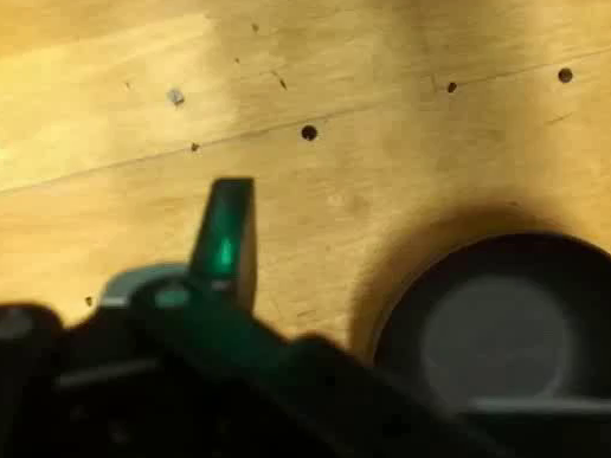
| camera-to-surface at [522, 456] distance (inches) | 3.2 |
| depth reading for the surface at [29, 77] (inches) | 20.3 |
| estimated depth of the surface at [134, 148] (inches) | 20.5 |
